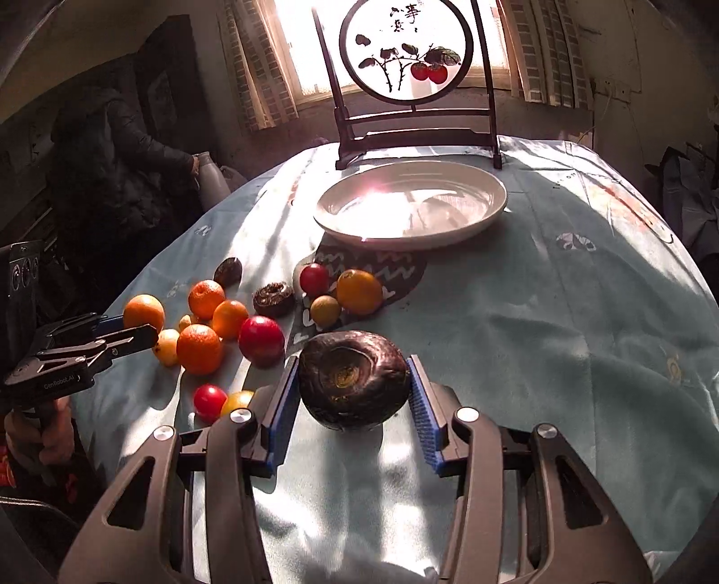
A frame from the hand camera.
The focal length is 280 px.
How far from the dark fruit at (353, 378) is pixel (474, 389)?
Around 0.103 m, point to point.
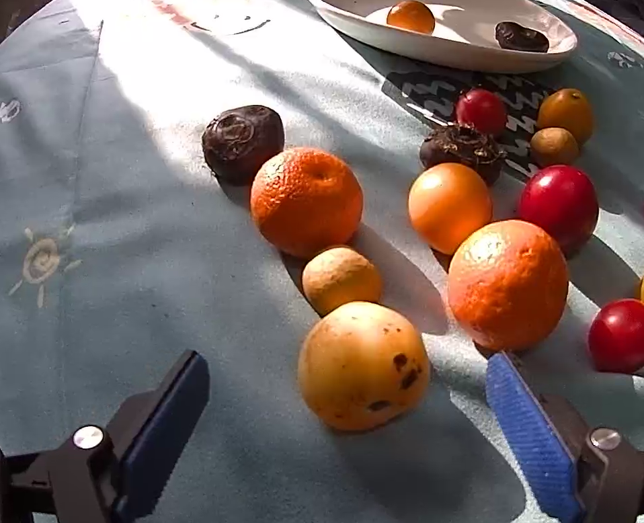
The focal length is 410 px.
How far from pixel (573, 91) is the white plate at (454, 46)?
Around 0.084 m, point to point.
